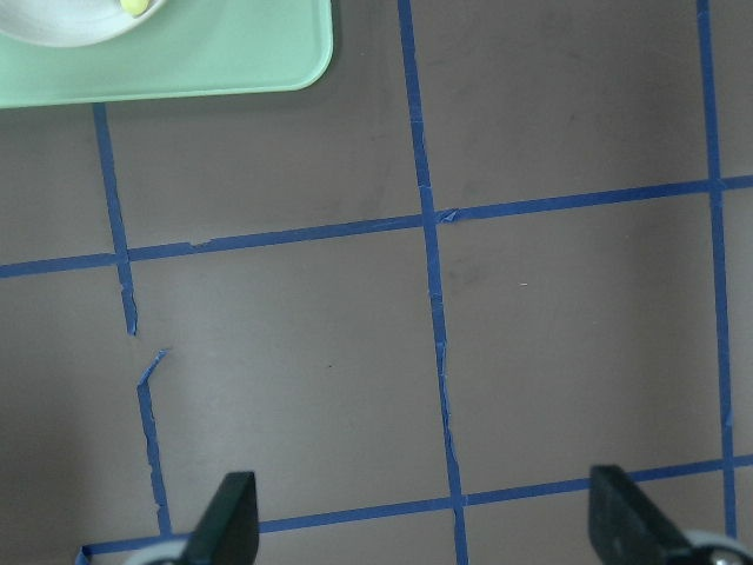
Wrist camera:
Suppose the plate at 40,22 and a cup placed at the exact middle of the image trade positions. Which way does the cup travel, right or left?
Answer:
left
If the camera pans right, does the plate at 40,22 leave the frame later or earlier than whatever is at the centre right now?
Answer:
earlier
